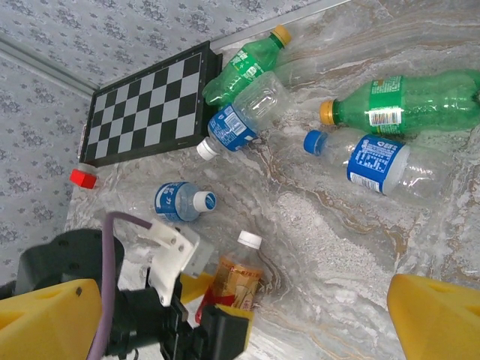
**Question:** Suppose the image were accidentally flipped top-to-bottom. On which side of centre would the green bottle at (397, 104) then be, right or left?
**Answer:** Right.

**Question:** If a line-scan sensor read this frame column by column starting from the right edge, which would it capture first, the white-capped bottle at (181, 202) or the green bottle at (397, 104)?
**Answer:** The green bottle.

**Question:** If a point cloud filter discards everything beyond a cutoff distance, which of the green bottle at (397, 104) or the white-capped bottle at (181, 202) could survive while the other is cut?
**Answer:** The green bottle.

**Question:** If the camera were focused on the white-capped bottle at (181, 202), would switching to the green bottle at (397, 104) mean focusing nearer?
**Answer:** Yes.

